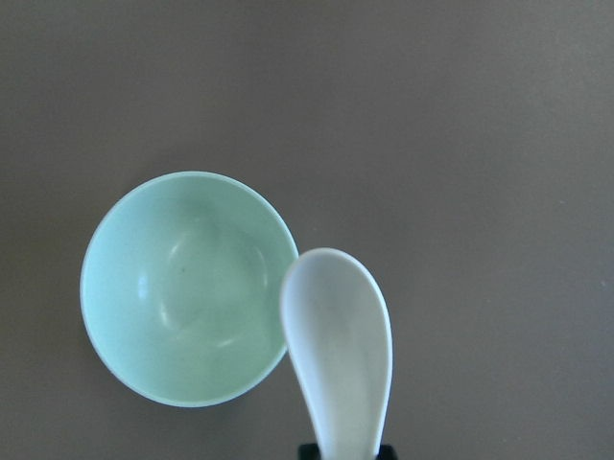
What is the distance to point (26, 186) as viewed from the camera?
1.086ft

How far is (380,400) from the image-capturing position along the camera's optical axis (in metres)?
0.159

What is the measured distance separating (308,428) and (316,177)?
16.6 cm

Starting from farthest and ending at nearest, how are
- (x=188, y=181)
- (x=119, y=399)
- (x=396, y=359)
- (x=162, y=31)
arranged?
(x=162, y=31), (x=119, y=399), (x=396, y=359), (x=188, y=181)

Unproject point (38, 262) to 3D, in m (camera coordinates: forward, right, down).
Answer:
(0.323, -0.196, 0.024)

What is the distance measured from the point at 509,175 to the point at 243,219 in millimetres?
174

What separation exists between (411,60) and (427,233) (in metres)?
0.119

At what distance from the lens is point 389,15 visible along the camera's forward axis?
1.013 feet

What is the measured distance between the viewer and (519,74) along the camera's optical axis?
0.960ft

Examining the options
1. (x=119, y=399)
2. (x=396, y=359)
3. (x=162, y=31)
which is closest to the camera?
(x=396, y=359)

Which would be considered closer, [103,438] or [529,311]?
[529,311]

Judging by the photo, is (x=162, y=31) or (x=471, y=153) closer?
(x=471, y=153)

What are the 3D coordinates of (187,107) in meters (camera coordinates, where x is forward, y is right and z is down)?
(0.321, -0.087, -0.088)

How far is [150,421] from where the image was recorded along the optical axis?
0.300m

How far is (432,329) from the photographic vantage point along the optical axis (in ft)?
0.929

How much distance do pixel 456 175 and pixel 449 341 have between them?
0.107m

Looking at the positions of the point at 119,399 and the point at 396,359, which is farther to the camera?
the point at 119,399

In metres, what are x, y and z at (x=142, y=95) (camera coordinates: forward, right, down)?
(0.327, -0.122, -0.098)

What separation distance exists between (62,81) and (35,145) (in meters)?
0.052

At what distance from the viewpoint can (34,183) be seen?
331mm

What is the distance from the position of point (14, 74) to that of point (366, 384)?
1.169 ft

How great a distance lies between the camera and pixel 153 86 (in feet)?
1.070

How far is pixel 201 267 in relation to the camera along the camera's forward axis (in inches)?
11.85
